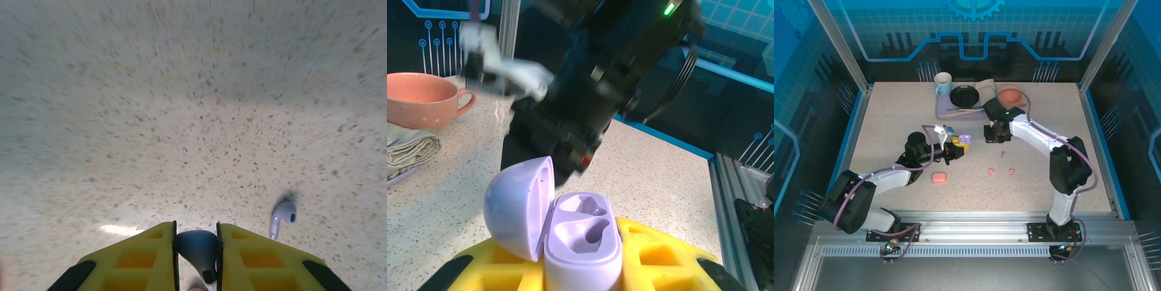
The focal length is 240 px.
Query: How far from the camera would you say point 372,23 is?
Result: approx. 152 mm
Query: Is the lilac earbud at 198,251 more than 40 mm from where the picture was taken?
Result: yes
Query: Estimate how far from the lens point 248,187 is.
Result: approx. 179 mm
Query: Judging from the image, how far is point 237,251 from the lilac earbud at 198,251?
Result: approx. 19 mm
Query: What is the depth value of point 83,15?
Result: approx. 179 mm
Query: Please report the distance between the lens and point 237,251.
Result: approx. 68 mm
